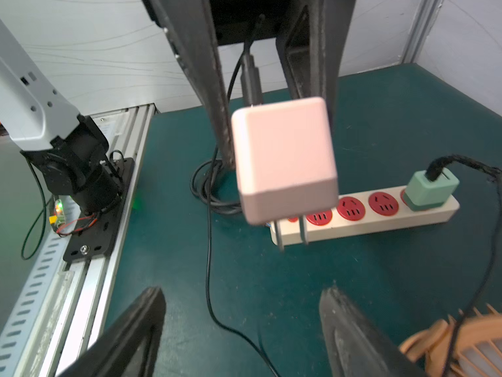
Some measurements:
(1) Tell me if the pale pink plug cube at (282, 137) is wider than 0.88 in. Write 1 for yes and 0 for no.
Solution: 1
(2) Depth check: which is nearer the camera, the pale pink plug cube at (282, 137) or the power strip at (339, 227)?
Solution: pale pink plug cube
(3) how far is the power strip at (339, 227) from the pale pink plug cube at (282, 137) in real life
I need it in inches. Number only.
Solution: 10.5
